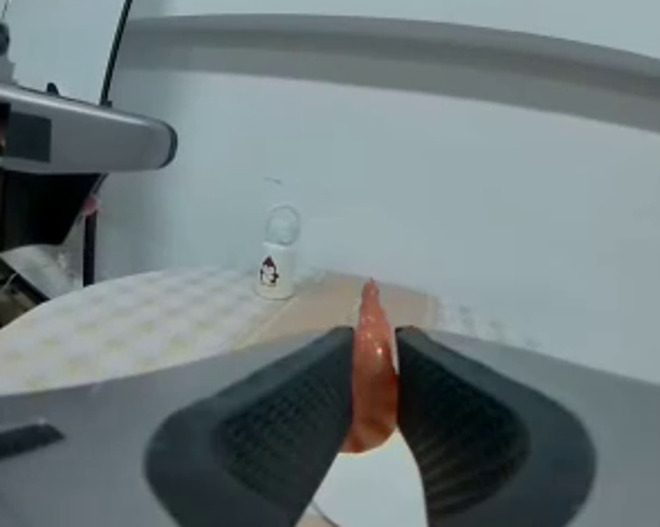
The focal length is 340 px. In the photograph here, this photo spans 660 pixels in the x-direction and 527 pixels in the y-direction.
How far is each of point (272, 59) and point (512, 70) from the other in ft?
2.556

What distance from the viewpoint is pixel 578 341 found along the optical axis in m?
0.864

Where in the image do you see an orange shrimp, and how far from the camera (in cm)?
[373,366], 11.5 cm

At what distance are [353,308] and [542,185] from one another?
23.84 inches

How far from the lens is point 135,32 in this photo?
1.155 m

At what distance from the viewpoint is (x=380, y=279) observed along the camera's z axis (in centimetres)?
102.8

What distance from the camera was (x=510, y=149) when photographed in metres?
0.813

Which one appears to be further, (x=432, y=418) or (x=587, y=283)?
(x=587, y=283)

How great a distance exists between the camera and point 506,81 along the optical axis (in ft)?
2.527

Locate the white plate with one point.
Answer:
(373, 496)

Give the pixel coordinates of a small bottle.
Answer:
[279, 254]

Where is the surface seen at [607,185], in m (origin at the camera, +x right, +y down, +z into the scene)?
(0.762, -0.174, 0.739)

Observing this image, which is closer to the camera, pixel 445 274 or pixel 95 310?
pixel 95 310

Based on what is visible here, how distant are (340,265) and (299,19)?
2.503 ft

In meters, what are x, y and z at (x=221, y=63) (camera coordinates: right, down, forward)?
(-0.419, -0.700, 1.070)

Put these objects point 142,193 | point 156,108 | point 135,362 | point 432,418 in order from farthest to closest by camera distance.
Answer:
1. point 142,193
2. point 156,108
3. point 135,362
4. point 432,418

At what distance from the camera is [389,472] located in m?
0.396

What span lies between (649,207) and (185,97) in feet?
5.293

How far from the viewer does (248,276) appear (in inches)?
36.13

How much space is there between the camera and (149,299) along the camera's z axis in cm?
69.3
